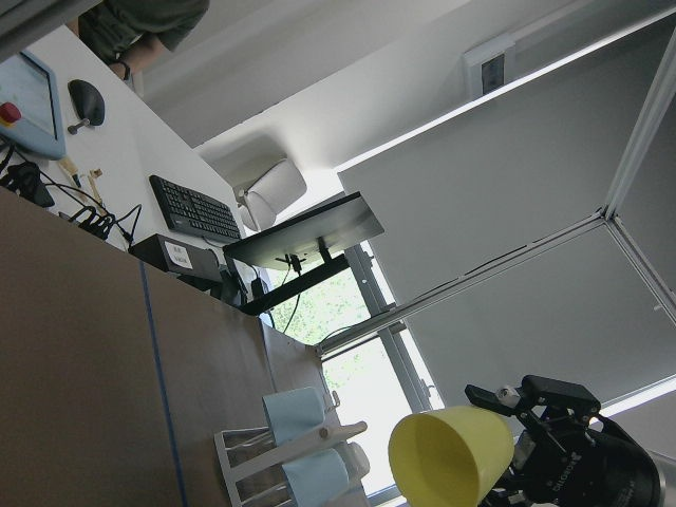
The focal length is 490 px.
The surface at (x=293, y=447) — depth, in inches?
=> About 27.6 inches
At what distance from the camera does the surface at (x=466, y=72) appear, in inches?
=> About 99.2 inches
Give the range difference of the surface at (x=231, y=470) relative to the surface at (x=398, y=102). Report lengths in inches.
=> About -74.4 inches
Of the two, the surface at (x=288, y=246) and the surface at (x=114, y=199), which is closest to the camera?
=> The surface at (x=114, y=199)
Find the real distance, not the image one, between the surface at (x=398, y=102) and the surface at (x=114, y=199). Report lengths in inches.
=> About 75.8 inches
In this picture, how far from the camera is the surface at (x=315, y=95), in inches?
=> About 92.6 inches
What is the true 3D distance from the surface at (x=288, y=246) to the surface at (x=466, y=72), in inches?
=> About 71.9 inches
